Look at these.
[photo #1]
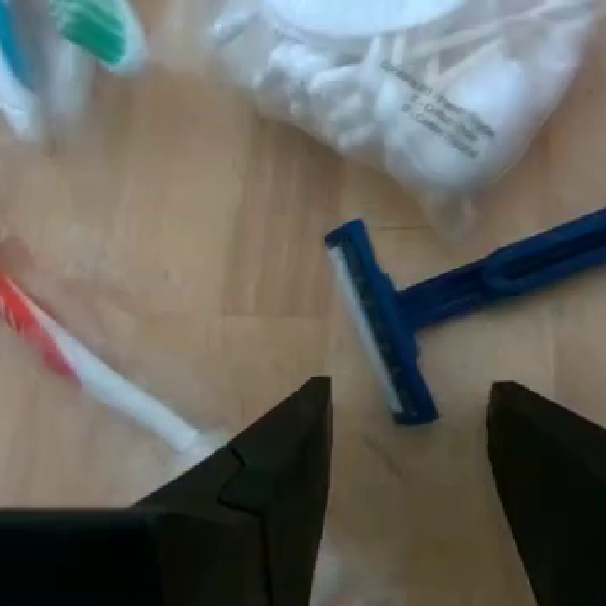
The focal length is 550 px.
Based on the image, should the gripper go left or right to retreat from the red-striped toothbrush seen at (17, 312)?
Right.

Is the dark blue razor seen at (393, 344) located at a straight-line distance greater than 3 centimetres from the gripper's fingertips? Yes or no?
No.

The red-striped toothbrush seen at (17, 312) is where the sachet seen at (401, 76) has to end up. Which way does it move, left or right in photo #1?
Left.

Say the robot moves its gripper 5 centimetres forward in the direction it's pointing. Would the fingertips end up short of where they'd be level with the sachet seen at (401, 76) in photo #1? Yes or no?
No.

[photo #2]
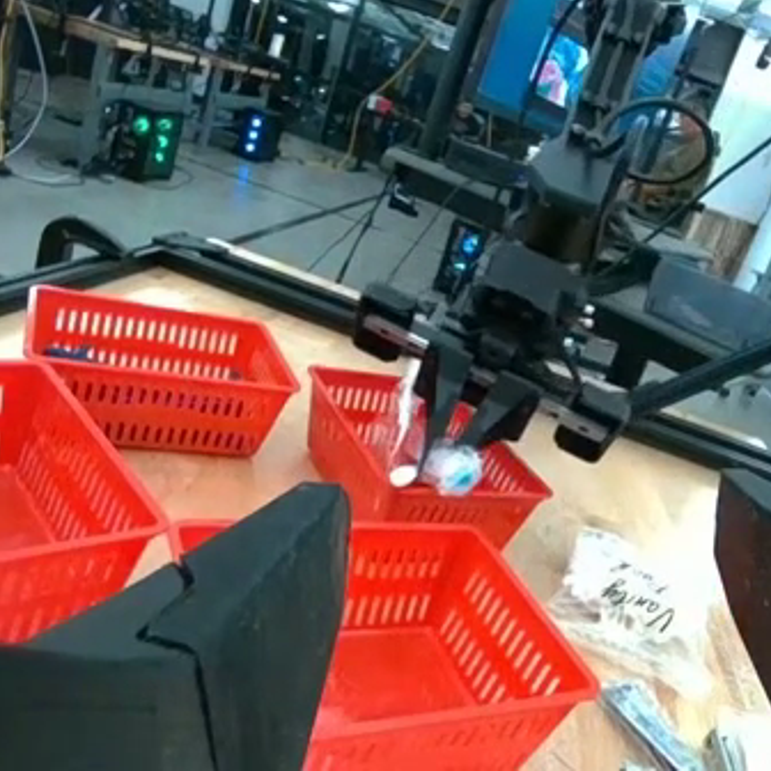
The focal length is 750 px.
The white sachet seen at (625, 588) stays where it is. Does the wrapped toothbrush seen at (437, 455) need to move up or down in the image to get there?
Down.

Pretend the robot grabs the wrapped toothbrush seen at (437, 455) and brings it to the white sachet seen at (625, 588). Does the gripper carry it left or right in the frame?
Right.

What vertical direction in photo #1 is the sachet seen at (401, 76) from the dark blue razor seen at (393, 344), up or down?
Up.

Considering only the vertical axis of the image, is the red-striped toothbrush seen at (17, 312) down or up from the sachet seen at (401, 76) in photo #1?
Down.

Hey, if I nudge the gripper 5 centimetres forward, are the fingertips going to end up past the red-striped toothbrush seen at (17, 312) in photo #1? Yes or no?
Yes.

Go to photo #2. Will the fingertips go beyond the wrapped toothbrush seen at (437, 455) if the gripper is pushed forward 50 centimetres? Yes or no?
Yes.

